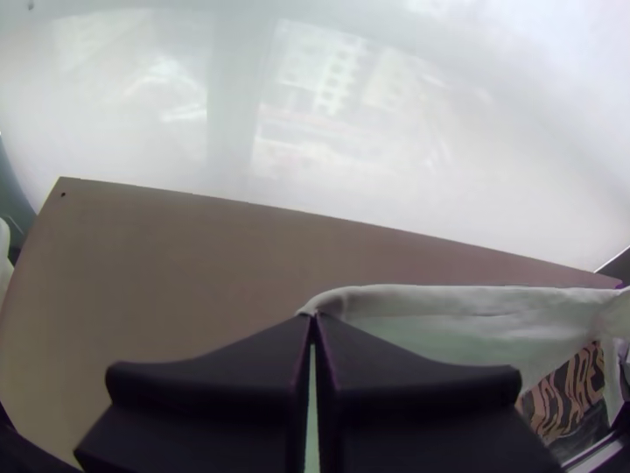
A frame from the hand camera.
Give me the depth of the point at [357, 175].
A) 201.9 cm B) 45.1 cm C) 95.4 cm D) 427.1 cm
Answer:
B) 45.1 cm
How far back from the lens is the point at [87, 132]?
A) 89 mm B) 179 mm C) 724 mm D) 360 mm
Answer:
D) 360 mm
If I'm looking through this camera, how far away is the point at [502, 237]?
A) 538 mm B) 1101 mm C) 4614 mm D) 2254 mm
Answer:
A) 538 mm
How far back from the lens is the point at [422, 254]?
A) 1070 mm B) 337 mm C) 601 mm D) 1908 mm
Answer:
B) 337 mm
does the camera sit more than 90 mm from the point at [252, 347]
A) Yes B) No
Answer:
B) No
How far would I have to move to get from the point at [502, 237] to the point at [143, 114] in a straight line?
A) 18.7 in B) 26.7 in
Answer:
B) 26.7 in
